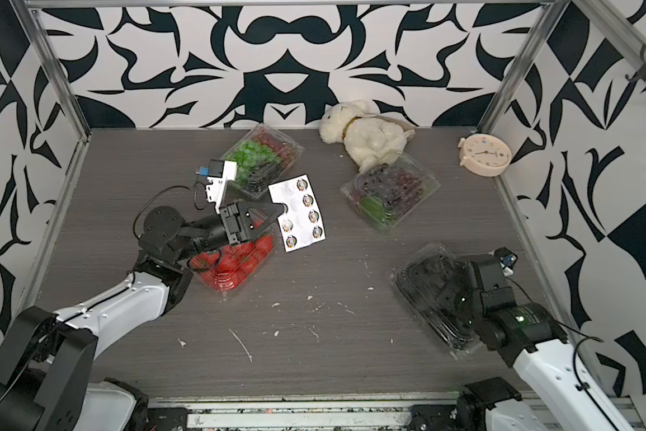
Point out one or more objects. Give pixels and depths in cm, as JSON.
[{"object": "cream plush toy", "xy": [372, 136], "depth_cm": 106.3}]
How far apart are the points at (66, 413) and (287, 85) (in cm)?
90.9
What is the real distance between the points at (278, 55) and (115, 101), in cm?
47.7
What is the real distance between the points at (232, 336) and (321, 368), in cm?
18.5
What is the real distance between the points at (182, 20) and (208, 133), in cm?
34.5
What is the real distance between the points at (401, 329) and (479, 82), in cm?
69.6
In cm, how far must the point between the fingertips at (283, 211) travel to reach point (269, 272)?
28.8
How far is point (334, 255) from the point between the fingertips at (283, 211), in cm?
32.2
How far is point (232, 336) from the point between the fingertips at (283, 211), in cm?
32.3
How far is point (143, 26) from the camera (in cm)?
101.6
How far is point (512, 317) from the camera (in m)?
0.56
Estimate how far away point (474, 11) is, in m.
0.99
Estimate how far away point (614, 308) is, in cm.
69.7
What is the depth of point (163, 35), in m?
1.04
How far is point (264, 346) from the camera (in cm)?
85.5
